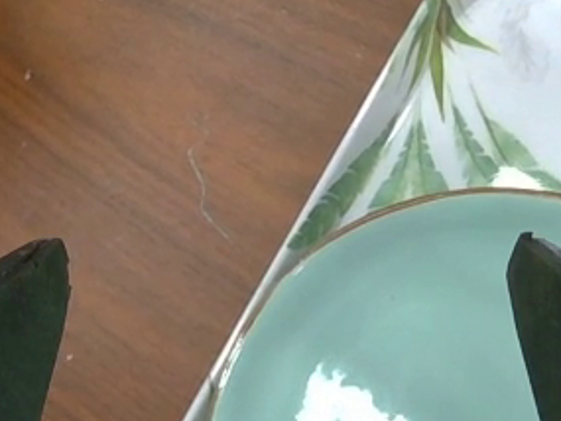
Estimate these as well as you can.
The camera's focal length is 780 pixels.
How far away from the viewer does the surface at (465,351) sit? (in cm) Approximately 26.6cm.
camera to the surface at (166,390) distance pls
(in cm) Approximately 30.5cm.
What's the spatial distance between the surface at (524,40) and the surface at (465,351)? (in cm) Approximately 11.5cm.
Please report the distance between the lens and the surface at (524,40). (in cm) Approximately 28.2cm.
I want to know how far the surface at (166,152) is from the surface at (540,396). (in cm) Approximately 21.2cm.
